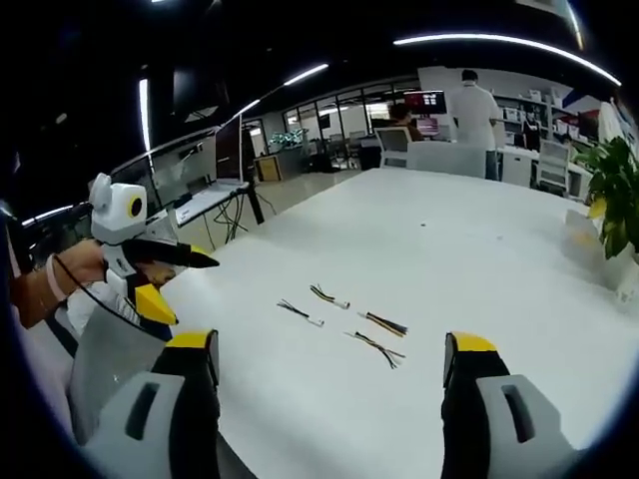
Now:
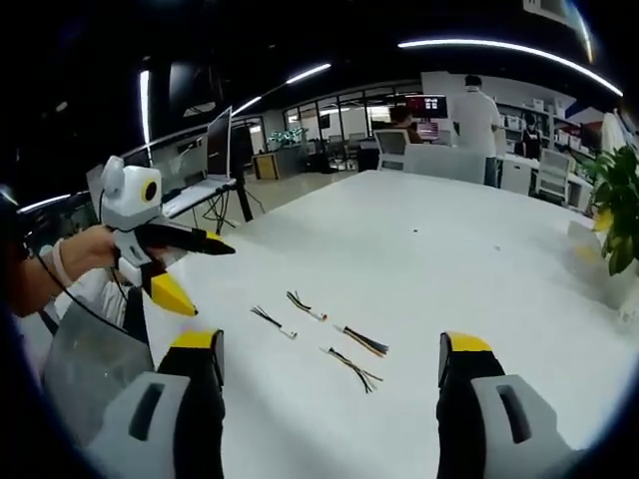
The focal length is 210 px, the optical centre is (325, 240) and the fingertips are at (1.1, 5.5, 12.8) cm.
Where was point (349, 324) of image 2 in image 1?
[370, 310]
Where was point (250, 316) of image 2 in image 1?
[277, 310]
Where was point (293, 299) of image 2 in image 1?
[316, 292]
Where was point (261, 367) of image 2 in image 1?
[287, 355]
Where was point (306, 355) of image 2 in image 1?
[332, 340]
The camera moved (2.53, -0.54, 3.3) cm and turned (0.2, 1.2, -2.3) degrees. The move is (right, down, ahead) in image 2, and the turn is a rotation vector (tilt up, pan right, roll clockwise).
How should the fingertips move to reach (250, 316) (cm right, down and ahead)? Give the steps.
Same point in image 1: (277, 310)
Lens distortion: too large to triangulate
Depth ≈ 31.3 cm
Right of the camera ≈ -12.5 cm
Down from the camera ≈ 12.6 cm
From the fingertips = (right, down, depth) - fingertips = (-12.5, 12.6, 31.3) - (1.1, 5.5, 12.8) = (-13.6, 7.1, 18.5) cm
Would closing now pinch that exact spot? no
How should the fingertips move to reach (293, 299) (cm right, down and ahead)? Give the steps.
Same point in image 1: (316, 292)
Lens distortion: too large to triangulate
Depth ≈ 33.7 cm
Right of the camera ≈ -5.5 cm
Down from the camera ≈ 9.9 cm
From the fingertips = (right, down, depth) - fingertips = (-5.5, 9.9, 33.7) - (1.1, 5.5, 12.8) = (-6.6, 4.4, 20.9) cm
Would closing now pinch that exact spot? no
